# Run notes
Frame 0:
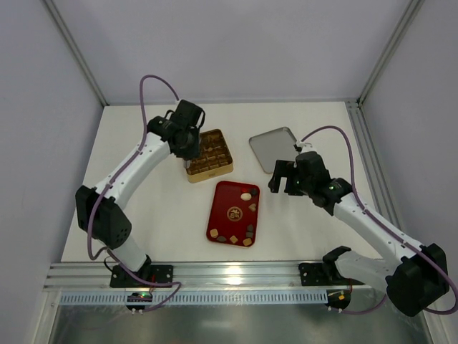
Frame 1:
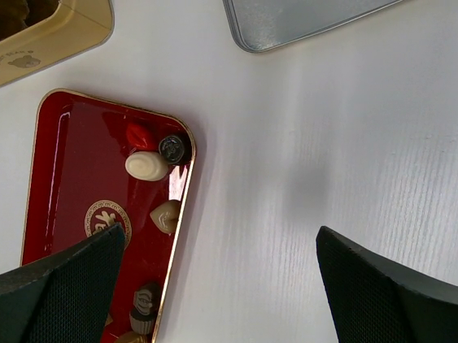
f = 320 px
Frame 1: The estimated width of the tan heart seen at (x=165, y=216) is 0.024 m.
